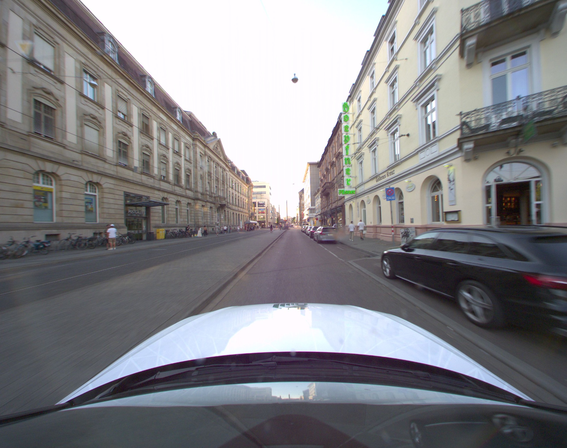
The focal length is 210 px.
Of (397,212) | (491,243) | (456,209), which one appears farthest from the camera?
(397,212)

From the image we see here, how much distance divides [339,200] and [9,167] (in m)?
31.1

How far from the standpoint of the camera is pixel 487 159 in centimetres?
855

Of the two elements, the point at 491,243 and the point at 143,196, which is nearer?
the point at 491,243

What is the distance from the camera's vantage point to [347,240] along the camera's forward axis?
19.9m

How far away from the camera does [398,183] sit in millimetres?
14444

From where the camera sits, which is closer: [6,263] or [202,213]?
[6,263]

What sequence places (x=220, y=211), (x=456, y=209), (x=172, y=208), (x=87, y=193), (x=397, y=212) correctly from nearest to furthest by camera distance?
(x=456, y=209) < (x=397, y=212) < (x=87, y=193) < (x=172, y=208) < (x=220, y=211)

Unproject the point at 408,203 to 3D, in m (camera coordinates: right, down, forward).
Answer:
(7.56, -1.22, 13.27)

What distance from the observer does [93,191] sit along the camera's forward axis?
1866 cm

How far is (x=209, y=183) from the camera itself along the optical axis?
43.0 meters

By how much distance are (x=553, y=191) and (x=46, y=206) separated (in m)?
27.6

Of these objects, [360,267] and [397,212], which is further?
[397,212]

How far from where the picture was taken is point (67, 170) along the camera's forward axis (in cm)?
1599

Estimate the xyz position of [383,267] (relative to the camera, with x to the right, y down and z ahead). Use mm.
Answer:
(2797, 1291, 6199)

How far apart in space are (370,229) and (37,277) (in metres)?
20.3

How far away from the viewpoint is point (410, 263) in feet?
15.4

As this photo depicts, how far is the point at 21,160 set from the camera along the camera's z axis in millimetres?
13265

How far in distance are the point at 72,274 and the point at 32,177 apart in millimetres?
12455

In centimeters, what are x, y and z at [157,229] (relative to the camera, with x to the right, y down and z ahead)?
(-1583, 82, 2578)

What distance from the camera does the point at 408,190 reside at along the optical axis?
13156 mm

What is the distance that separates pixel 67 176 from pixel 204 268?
17.3 meters

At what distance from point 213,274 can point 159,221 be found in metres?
25.3
